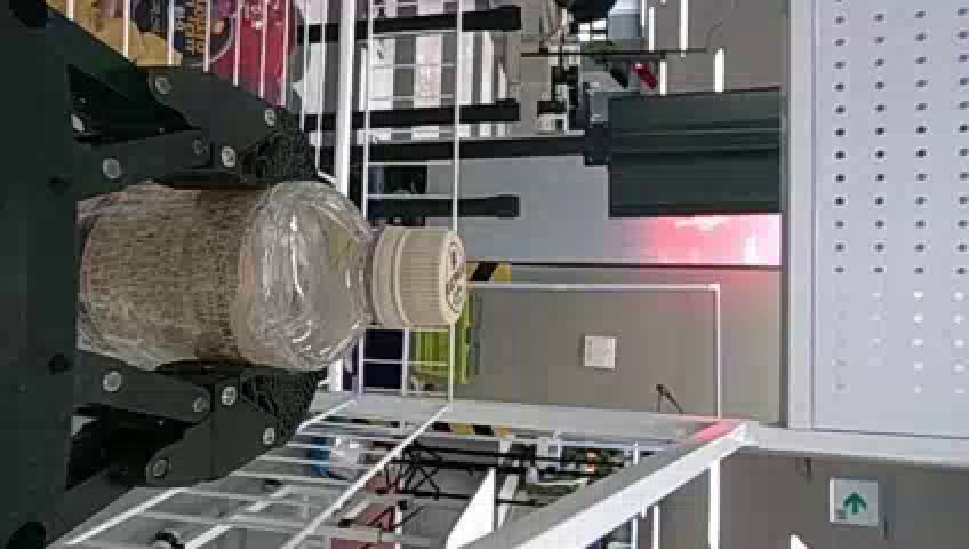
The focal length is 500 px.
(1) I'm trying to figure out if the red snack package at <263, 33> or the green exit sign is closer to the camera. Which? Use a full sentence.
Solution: Depth-wise, of the red snack package at <263, 33> and the green exit sign, the nearer is the red snack package.
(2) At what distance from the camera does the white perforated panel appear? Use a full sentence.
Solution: The range from the camera to the white perforated panel is 338 mm.
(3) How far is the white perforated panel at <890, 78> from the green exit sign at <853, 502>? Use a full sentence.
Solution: The vector from the white perforated panel at <890, 78> to the green exit sign at <853, 502> has a length of 2988 mm.
